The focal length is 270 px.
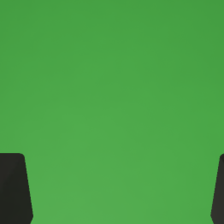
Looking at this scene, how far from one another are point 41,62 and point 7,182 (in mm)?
108

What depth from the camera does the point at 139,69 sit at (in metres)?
0.165

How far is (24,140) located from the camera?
0.602 feet

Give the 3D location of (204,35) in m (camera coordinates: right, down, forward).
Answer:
(0.056, -0.046, 0.156)

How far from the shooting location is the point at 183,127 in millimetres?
173

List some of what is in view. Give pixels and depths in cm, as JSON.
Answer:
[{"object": "tray", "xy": [130, 81], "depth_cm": 16.7}]

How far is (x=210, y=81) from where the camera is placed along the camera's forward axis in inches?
6.44

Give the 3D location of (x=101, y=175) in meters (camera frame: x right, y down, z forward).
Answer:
(-0.007, 0.044, 0.187)

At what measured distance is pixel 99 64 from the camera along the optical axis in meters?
0.166

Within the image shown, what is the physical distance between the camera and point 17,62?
0.555ft

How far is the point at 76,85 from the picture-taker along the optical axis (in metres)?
0.171

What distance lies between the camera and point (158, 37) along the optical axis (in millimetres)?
159
